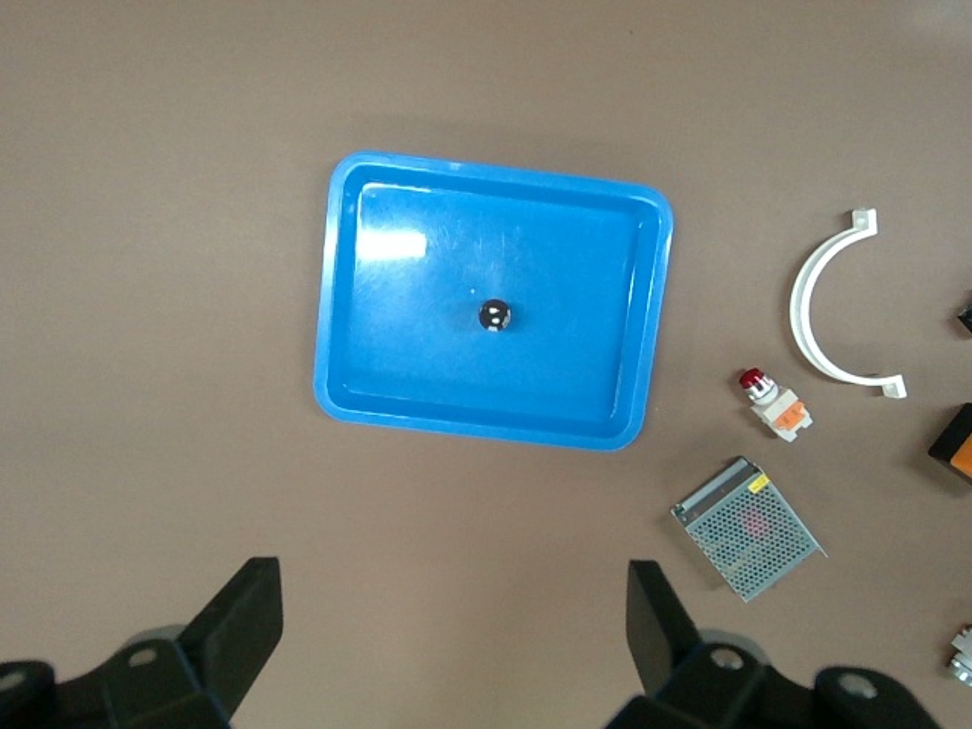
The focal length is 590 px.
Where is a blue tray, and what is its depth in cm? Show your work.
Pixel: (430, 239)
Opposite edges: (323, 282), (658, 321)
Apparent size = √((658 - 323)² + (321 - 282)²) = 337 px
Real size ≈ 33.2 cm
Depth = focal length · real size / apparent size = 590 · 33.2 / 337 = 58.1 cm
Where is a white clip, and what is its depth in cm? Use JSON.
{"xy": [866, 216], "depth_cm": 58.8}
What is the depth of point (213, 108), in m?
0.58
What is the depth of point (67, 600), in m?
0.64
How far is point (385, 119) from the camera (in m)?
0.58
